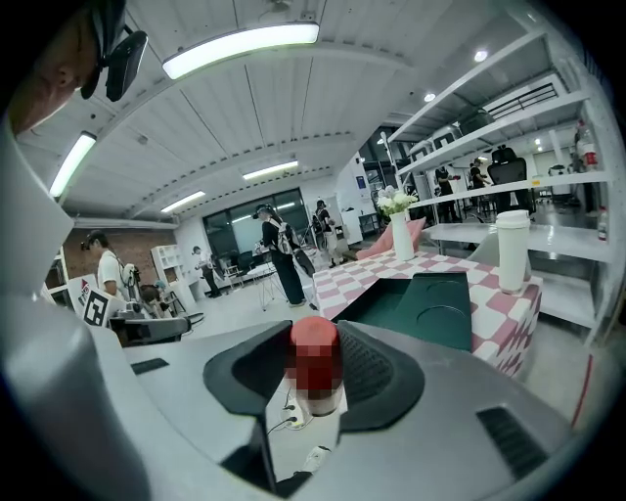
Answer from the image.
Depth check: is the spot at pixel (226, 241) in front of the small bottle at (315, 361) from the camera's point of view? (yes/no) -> no
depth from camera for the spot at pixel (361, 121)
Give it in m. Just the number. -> 2.38
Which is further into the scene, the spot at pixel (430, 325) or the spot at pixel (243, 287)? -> spot at pixel (243, 287)
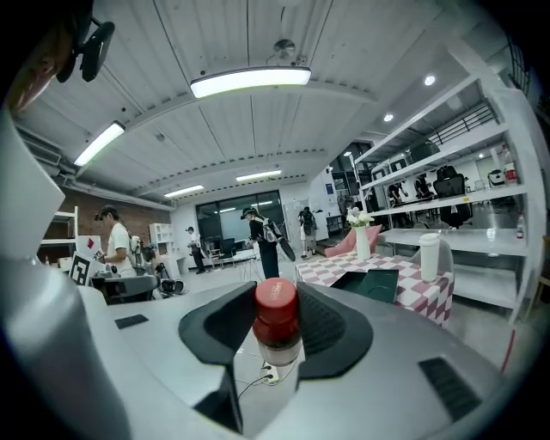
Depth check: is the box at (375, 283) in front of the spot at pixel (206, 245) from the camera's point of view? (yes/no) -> yes
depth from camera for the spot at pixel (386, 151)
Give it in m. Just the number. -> 1.46
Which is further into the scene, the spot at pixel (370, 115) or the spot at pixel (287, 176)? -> spot at pixel (287, 176)
